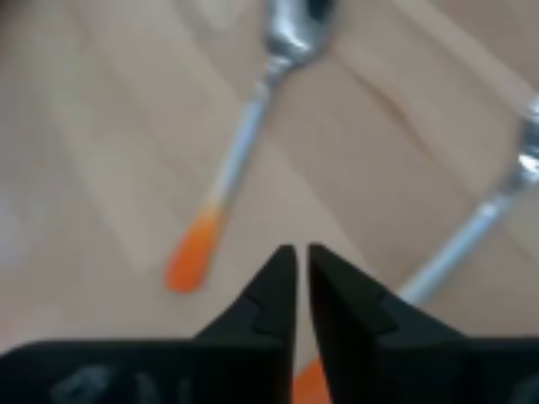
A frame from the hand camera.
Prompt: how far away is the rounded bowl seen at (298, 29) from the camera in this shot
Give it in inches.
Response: 6.2

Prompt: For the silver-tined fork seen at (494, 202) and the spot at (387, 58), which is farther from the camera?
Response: spot at (387, 58)

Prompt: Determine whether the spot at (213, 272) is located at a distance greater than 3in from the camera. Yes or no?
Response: Yes

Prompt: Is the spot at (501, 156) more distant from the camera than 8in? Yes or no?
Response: No

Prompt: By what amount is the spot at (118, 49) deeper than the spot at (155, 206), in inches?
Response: 1.0

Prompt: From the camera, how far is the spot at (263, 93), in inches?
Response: 6.4

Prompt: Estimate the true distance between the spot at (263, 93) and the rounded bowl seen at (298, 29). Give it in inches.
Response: 1.2

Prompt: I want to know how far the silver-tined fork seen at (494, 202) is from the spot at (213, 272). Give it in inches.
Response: 4.4

